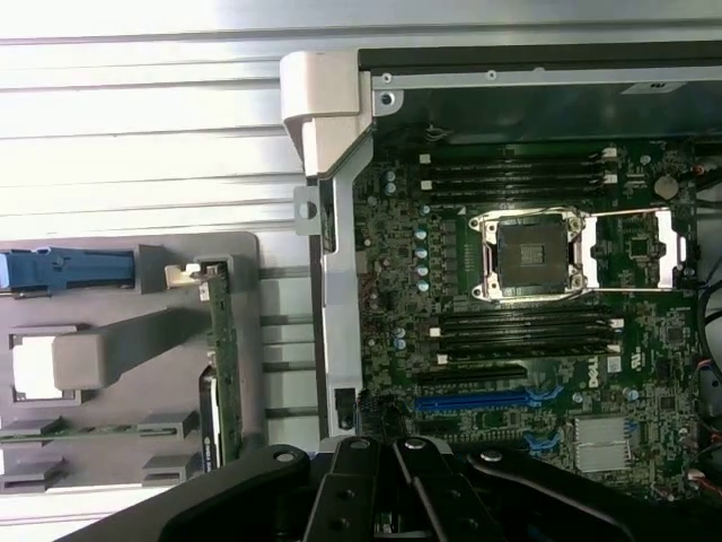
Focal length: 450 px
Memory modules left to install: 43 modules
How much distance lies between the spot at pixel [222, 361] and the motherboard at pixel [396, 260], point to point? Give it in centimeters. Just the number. 15.3
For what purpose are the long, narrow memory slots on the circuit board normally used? They are normally used to hold memory modules and connect them to the computer.
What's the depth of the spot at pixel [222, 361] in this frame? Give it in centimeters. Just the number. 30.4
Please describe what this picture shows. The picture shows an overhead view of an open computer case with its internal circuitry exposed, beside a grey holder containing several components on a ridged metallic surface, with black gripper fingers at the lower edge.
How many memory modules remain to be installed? 43 modules
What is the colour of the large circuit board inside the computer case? Green
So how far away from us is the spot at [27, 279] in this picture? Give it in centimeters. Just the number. 21.5
